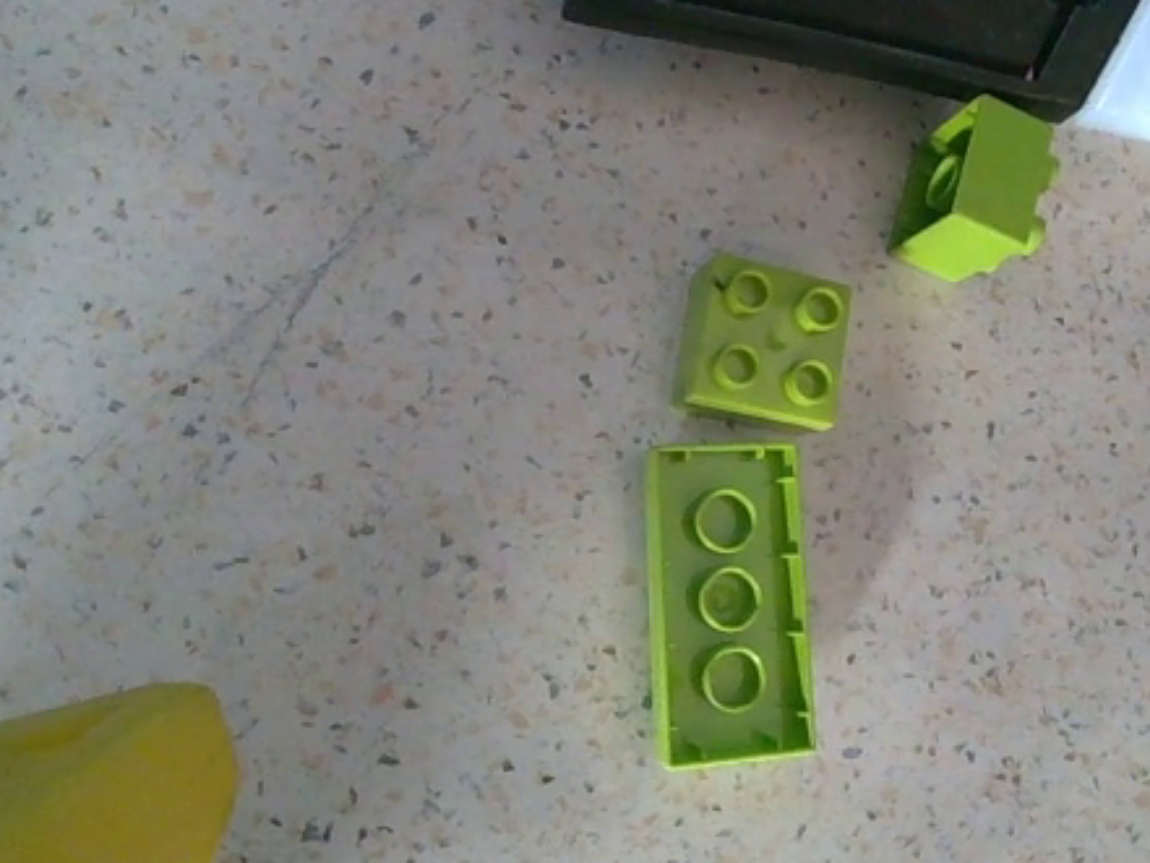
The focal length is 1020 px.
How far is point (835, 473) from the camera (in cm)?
23.3
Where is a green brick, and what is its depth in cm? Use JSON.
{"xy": [760, 355], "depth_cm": 21.2}
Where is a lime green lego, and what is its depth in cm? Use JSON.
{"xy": [726, 520], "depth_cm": 21.2}
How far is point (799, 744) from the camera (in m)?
0.21
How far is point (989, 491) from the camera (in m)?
0.24
